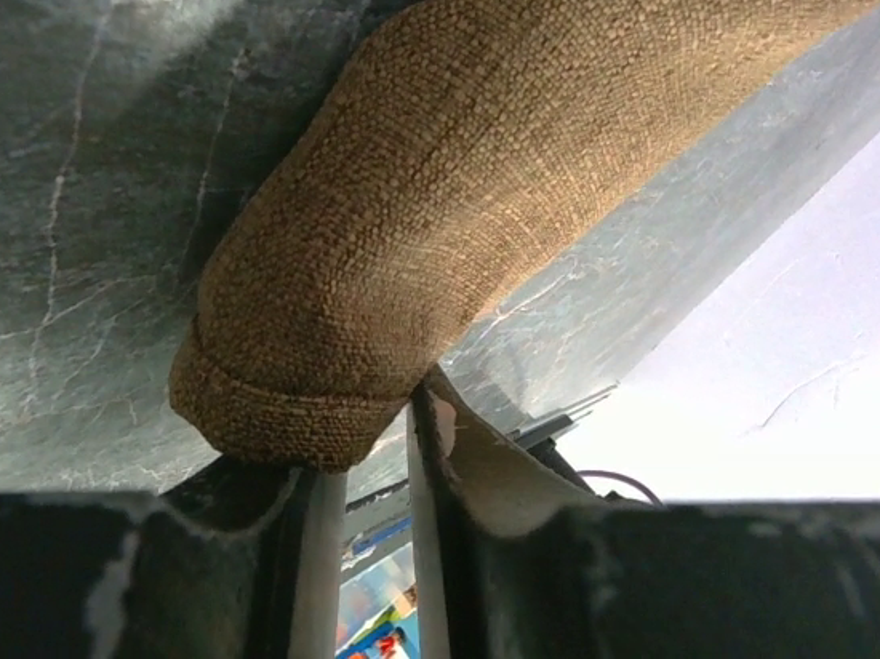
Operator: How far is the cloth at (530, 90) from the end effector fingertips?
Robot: I estimate 79 mm.
